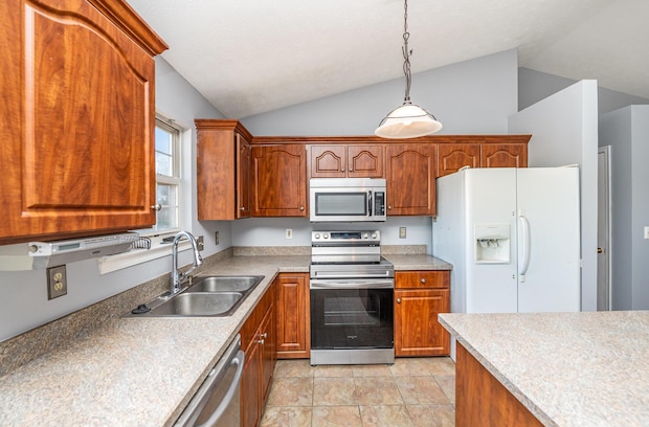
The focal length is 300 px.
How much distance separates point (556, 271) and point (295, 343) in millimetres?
2166

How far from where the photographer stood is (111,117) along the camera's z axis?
2.97ft

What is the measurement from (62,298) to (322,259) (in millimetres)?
2013

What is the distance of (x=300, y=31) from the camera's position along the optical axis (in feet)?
6.25

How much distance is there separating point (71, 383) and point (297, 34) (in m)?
2.02

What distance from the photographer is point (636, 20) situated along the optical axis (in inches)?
106

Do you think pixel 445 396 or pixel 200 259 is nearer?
pixel 200 259

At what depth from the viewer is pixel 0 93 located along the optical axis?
0.60 metres

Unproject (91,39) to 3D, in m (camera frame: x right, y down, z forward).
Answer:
(-0.65, -0.48, 0.83)

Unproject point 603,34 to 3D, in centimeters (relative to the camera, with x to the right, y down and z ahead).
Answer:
(276, -177, 293)

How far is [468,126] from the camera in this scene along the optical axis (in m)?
3.24

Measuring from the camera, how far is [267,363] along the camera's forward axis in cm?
201

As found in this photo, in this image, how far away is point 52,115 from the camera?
2.33 ft

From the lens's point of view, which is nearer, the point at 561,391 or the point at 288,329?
the point at 561,391

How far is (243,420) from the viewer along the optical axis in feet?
4.70

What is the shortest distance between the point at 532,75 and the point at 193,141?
160 inches

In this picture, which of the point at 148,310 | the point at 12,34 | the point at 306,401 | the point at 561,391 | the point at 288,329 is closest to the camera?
the point at 12,34

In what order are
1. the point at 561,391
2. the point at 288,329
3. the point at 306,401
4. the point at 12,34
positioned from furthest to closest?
the point at 288,329 → the point at 306,401 → the point at 561,391 → the point at 12,34

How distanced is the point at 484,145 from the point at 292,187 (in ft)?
6.09

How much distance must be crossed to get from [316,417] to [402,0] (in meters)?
2.74

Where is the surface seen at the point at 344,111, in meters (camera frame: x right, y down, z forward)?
(0.22, -1.09, 3.19)

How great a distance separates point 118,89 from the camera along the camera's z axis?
3.08 feet

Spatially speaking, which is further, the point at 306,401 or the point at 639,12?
the point at 639,12
